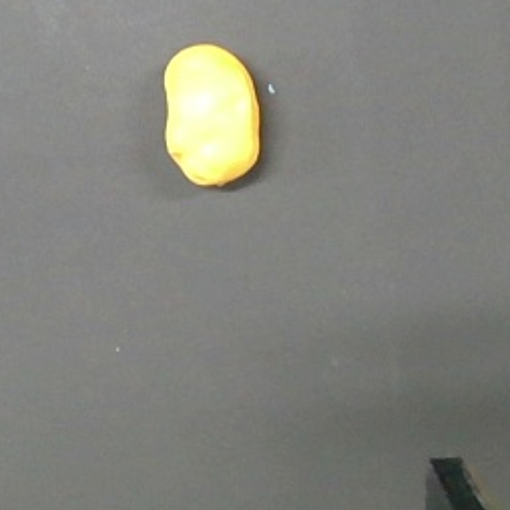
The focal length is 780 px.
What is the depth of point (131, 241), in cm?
56.1
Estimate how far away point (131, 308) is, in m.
0.57
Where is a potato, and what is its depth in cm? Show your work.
Location: (211, 129)
Opposite edges: (211, 45), (211, 185)
Size in pixels = 185 - 45 = 140 px
True size ≈ 9.1 cm
Depth = focal length × true size / size in pixels = 780 × 9.1 / 140 = 50.7 cm
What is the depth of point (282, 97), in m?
0.55
